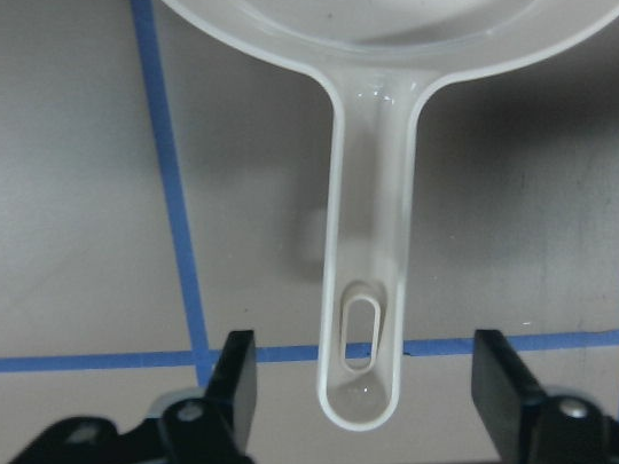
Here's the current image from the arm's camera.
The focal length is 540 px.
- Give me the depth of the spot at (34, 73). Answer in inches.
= 10.3
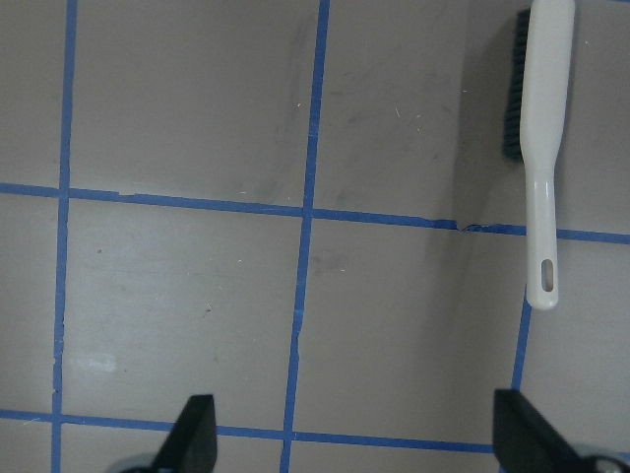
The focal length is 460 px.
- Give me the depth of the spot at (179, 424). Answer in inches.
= 5.0
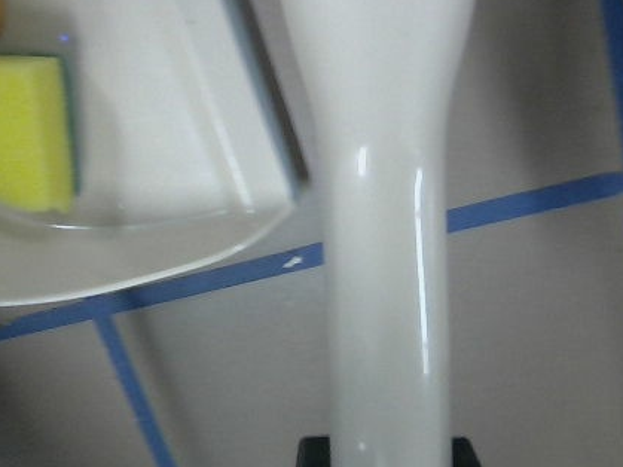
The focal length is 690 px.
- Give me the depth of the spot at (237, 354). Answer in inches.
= 12.6
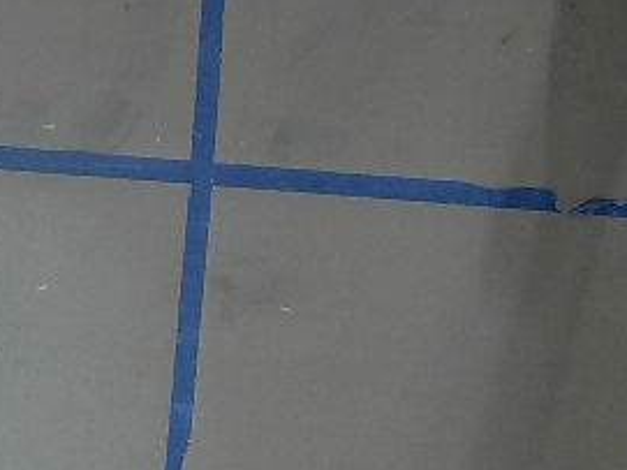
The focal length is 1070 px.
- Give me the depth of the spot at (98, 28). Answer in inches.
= 17.5
